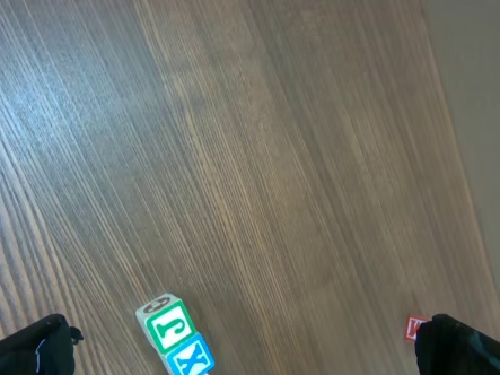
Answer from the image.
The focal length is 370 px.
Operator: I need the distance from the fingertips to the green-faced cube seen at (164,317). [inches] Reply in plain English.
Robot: About 7.1 inches straight-line.
